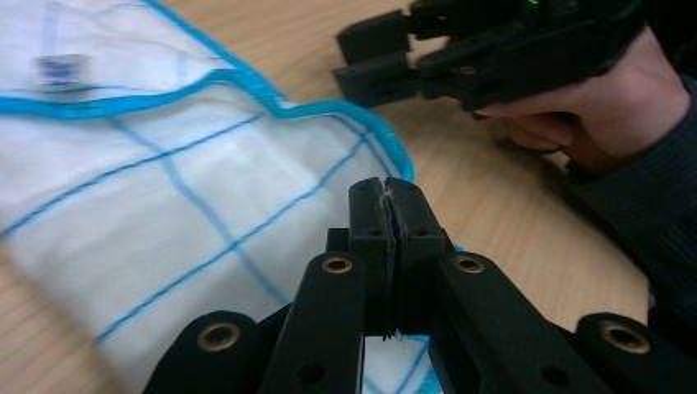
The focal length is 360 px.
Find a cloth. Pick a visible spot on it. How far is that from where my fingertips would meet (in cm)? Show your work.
Where the fingertips would meet: pixel (379, 220), depth ≈ 11.4 cm
Cloth: pixel (178, 176), depth ≈ 14.0 cm
Forward = object depth - fingertip depth = 14.0 - 11.4 = 2.6 cm
Right of the fingertips ≈ -7.7 cm
Down from the fingertips ≈ -1.6 cm
Distance = √(forward² + right² + down²) = √(2.6² + (-7.7)² + (-1.6)²) = 8.3 cm
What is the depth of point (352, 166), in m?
0.18
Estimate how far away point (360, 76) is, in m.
0.17
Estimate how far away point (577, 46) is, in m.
0.15
